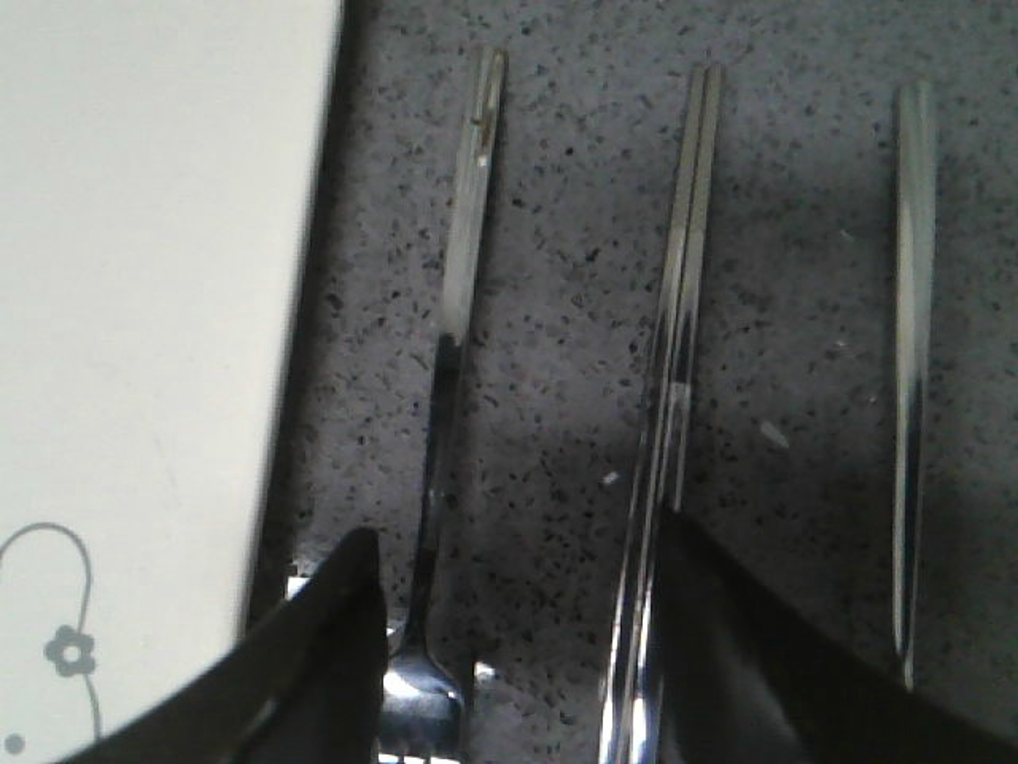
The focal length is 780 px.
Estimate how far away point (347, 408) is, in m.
0.182
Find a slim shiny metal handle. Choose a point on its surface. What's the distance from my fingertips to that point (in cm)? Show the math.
Where the fingertips would meet: pixel (524, 578), depth ≈ 11.7 cm
Slim shiny metal handle: pixel (489, 64), depth ≈ 18.9 cm
Forward = object depth − fingertip depth = 18.9 − 11.7 = 7.2 cm
Right of the fingertips ≈ -0.7 cm
Down from the fingertips ≈ -10.4 cm
Distance = √(forward² + right² + down²) = √(7.2² + (-0.7)² + (-10.4)²) = 12.7 cm
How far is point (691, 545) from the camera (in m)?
0.100
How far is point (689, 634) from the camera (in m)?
0.090
